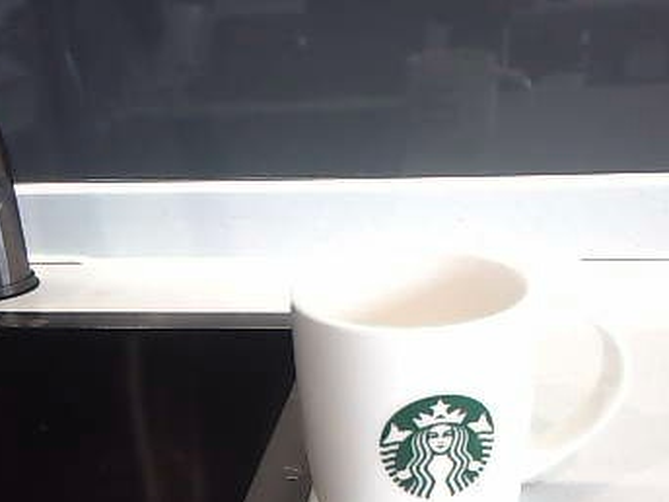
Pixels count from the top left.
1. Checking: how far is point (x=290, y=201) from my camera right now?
Approximately 0.610 m
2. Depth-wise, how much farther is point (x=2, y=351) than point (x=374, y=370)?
Approximately 0.242 m
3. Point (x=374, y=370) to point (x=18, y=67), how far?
Approximately 0.451 m
